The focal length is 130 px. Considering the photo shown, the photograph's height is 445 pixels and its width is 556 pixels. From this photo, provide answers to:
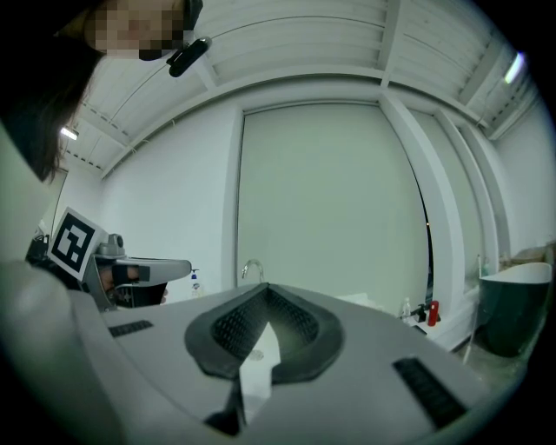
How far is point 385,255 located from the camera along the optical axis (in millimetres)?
731

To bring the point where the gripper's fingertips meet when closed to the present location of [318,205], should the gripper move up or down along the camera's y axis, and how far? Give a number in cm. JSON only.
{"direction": "up", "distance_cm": 16.4}

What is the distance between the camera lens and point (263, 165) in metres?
0.996

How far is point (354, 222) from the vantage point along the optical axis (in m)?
0.810

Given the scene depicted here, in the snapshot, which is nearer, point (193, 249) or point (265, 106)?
point (193, 249)

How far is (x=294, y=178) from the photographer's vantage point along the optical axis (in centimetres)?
93.5

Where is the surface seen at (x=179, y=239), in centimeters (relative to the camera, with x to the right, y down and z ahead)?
(-68.6, 12.7, 82.1)

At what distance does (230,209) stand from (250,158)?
0.481 metres

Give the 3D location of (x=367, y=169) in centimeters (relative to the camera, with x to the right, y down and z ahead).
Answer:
(72.1, -40.5, 86.2)

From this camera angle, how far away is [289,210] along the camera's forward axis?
0.890 metres

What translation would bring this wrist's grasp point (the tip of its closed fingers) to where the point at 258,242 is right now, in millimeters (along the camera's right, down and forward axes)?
(-103, 85, 772)

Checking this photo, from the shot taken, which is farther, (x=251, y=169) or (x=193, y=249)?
(x=251, y=169)

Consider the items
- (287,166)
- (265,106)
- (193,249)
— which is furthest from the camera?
(265,106)

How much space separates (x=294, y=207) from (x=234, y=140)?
0.750 meters

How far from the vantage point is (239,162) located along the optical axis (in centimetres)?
104.5

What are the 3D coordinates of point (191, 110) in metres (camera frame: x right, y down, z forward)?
(-1.050, -1.405, 1.192)

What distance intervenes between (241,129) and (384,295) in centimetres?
184.0

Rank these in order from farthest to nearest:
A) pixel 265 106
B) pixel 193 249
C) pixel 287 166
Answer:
pixel 265 106, pixel 287 166, pixel 193 249

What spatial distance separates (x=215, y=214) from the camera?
786 mm

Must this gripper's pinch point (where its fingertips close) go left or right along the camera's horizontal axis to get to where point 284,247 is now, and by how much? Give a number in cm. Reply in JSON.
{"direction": "right", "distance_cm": 7.1}

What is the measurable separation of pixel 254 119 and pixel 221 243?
49.35 inches

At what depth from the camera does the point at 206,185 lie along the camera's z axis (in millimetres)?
853

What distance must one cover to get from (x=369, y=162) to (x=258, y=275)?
1207 mm

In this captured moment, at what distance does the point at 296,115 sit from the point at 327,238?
1191 mm

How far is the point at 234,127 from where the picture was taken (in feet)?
3.176

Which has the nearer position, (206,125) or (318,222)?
(318,222)

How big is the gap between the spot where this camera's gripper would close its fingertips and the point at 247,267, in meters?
0.452
